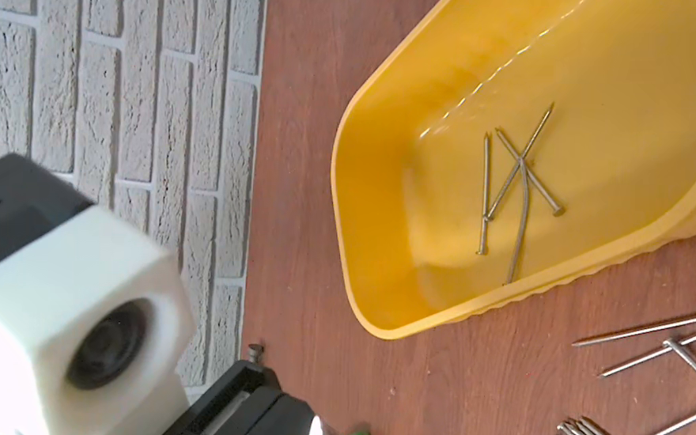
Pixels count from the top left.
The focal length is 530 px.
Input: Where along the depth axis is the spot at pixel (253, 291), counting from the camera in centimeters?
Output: 64.2 cm
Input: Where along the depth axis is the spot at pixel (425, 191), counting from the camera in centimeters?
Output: 39.5 cm
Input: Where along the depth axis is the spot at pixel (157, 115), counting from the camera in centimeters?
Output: 69.1 cm
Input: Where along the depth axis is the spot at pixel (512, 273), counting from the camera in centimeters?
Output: 32.3 cm
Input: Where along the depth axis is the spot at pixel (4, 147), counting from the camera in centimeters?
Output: 59.5 cm
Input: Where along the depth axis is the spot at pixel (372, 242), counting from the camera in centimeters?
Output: 38.4 cm
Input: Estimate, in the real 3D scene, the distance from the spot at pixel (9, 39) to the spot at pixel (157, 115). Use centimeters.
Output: 17.0 cm
